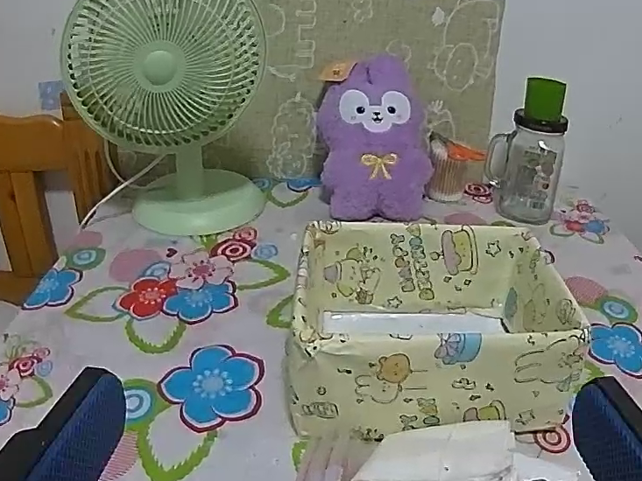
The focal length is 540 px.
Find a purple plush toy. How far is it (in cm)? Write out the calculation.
Position in the image: (377, 170)
Edge pixels: (325, 142), (421, 135)
Apparent size = √((421 − 325)² + (142 − 135)²) = 96 px
Actual size ≈ 12.1 cm
Distance from the camera = focal length × actual size / apparent size = 540 × 12.1 / 96 = 68.1 cm
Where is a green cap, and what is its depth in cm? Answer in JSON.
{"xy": [542, 94], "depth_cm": 62.7}
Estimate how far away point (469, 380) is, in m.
0.329
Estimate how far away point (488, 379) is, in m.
0.329
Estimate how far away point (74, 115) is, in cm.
69.0
